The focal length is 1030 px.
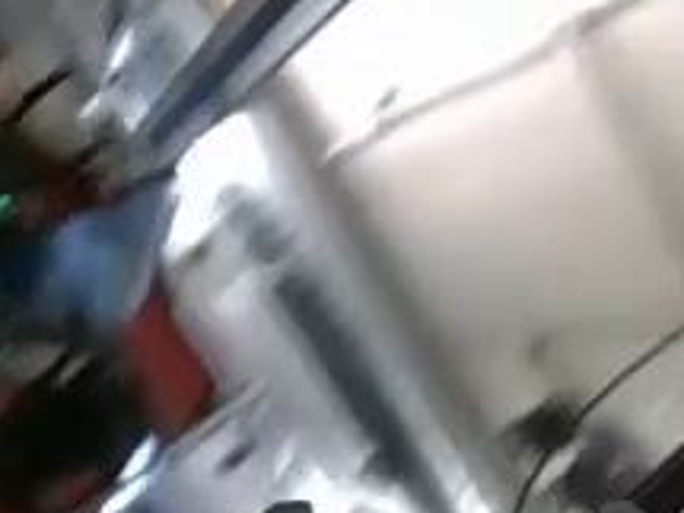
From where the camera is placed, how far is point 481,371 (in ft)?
14.591

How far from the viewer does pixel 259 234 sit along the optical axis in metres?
4.826

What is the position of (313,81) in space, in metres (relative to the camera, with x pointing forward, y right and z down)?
(4.300, -0.114, -0.699)

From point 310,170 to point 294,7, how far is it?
1.647 m

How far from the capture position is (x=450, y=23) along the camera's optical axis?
3.458m

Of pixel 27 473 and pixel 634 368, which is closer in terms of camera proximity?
pixel 27 473

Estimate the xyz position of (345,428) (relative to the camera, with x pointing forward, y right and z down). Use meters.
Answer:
(5.051, 0.017, 0.854)

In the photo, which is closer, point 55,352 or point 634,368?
point 55,352

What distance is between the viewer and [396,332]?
4.653 m

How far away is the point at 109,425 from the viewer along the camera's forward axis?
69.1cm

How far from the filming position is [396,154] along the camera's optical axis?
161.10 inches

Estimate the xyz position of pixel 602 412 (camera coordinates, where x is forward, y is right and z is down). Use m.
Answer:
(3.837, 0.985, 0.591)

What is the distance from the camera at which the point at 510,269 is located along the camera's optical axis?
12.794ft

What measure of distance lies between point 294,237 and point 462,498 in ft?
4.585

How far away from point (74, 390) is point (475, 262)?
3480mm

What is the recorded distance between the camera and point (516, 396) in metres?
4.346

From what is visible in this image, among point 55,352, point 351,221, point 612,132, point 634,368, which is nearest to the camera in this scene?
point 55,352

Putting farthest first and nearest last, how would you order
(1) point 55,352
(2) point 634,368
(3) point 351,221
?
(3) point 351,221 → (2) point 634,368 → (1) point 55,352

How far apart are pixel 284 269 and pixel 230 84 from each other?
144.6cm

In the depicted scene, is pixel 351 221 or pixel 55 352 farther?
pixel 351 221

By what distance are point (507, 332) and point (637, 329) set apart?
0.728 metres

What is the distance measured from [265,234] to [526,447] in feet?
5.002

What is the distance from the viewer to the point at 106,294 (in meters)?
1.640
